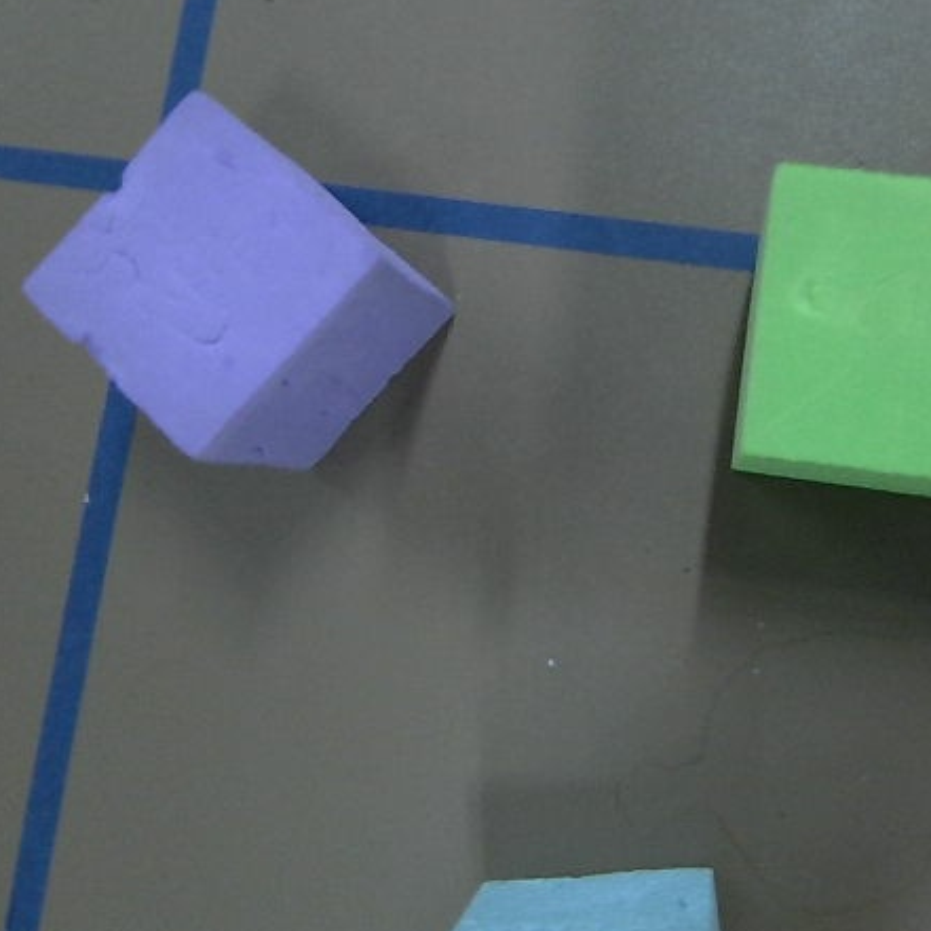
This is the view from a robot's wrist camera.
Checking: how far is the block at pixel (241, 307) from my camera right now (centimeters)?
Around 20.8 cm.
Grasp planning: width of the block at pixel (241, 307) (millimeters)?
Something like 76 mm.
